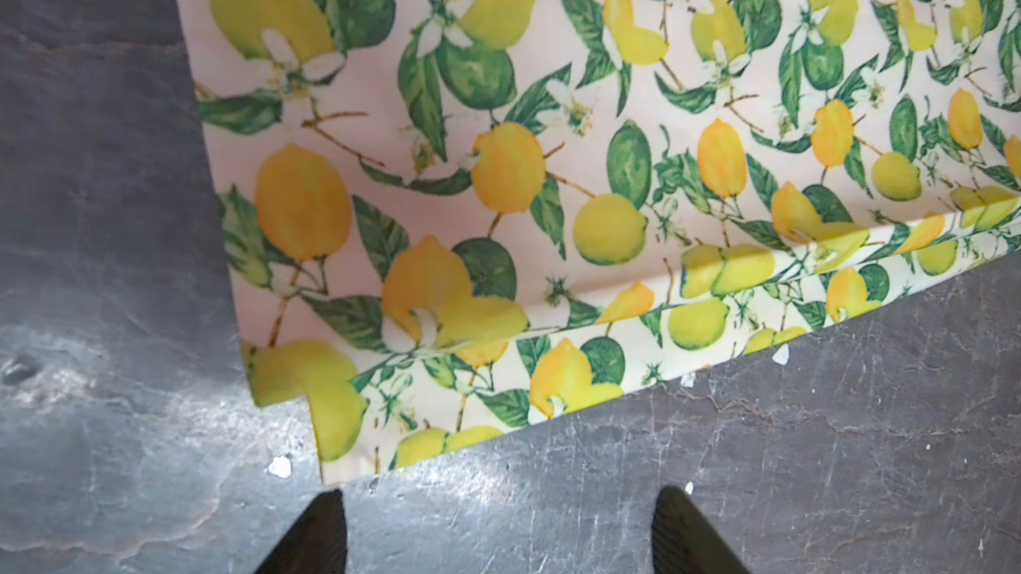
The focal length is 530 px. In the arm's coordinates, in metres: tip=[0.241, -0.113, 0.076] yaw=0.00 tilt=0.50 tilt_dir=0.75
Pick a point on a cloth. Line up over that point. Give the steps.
Cloth: at (631, 31)
Spot straight below the gripper: (416, 385)
Error right in the image ≈ 0.064 m
Error up in the image ≈ 0.093 m
Image right, in the arm's axes = (cos(yaw), sin(yaw)) = (cos(0.00), sin(0.00)) = (1.000, 0.000)
Image up, in the arm's axes = (-sin(yaw), cos(yaw)) = (0.000, 1.000)
Move = error right × image right + error up × image up = 0.064 × (1.000, 0.000) + 0.093 × (0.000, 1.000) = (0.064, 0.093) m
New position = tip + move = (0.241, -0.113) + (0.064, 0.093) = (0.305, -0.020) m
Length of the move = √(0.064² + 0.093²) = 0.113 m
Lined up to begin with (within 0.02 m)? 0.113 ≥ 0.02, so no
